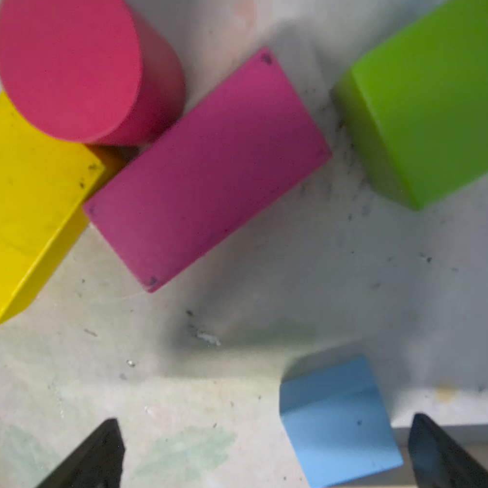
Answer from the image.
Which is further off, the yellow brick @ column 6, row 223 or the green cube @ column 442, row 100? -> the yellow brick
Can you estimate how wide the blue block @ column 332, row 409 actually is? In centimetres, please. -> 2.9 cm
Check whether the width of the pink block @ column 245, row 146 is under 1 cm. Reply YES or NO. -> NO
How much distance separates the camera from the blue block @ column 332, row 409? In centimetres, please. -> 9.5 cm
What distance separates the pink cylinder @ column 90, row 71 from the camera? In centimetres, please. -> 6.3 cm
Please, the length of the pink block @ column 245, row 146? In centimetres, please. -> 5.9 cm
